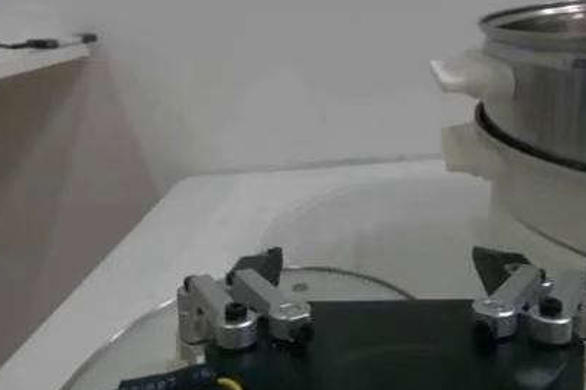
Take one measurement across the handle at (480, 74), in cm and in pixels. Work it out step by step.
Real size ≈ 5.2 cm
Endpoints: (433, 74), (513, 74)
Size in the image = 513 − 433 = 80 px
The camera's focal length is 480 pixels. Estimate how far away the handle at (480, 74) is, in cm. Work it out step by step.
Depth = focal length × real size ÷ size in the image = 480 × 5.2 ÷ 80 = 31.2 cm
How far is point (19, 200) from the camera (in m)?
0.753
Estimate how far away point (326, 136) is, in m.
0.699
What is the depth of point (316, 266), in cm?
44.8
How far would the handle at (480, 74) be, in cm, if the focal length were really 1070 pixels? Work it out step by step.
Depth = focal length × real size ÷ size in the image = 1070 × 5.2 ÷ 80 = 69.5 cm
